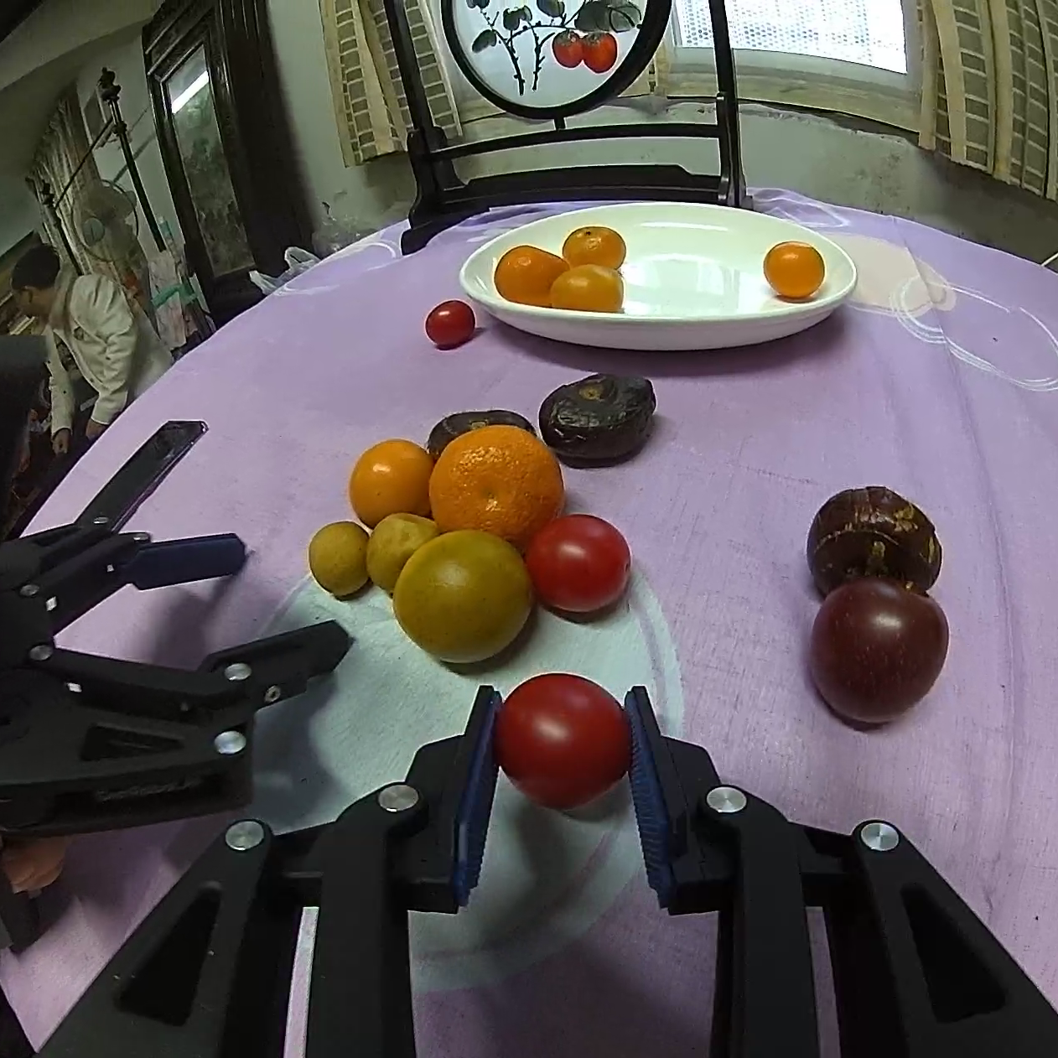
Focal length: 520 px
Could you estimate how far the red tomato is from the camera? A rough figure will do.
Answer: Estimated at 99 mm.
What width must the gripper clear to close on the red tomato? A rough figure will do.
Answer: Close to 28 mm.
